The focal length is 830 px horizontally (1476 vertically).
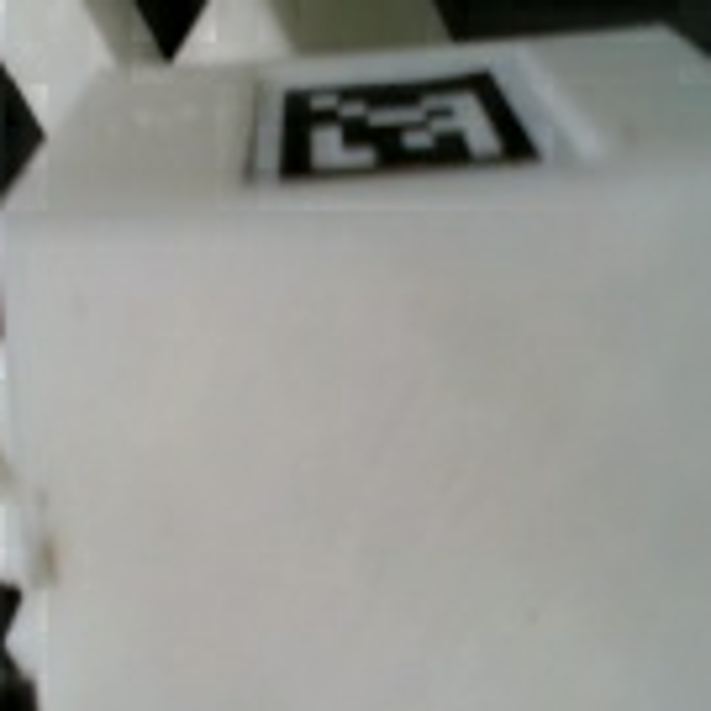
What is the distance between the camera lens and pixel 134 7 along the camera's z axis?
218 millimetres

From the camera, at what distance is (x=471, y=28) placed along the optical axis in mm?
221

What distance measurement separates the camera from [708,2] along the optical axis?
0.22 metres

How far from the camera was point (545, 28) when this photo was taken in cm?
22.1
